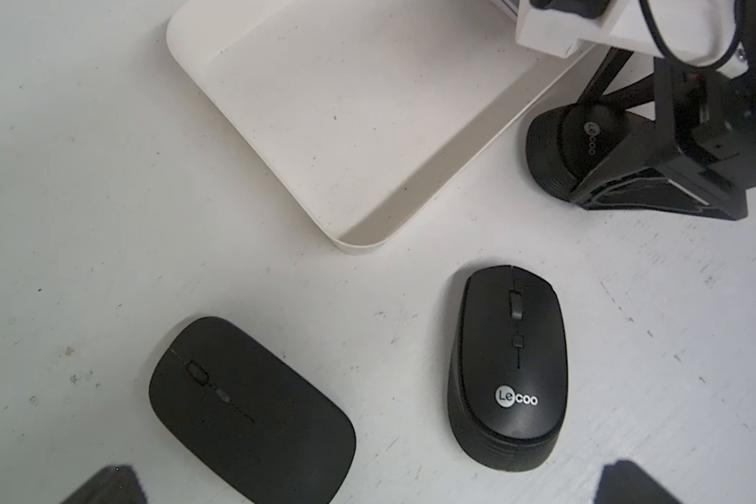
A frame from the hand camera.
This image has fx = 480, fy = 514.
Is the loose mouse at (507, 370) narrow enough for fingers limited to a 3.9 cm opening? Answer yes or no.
no
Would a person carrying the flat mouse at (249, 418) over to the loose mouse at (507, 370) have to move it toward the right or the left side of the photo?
right
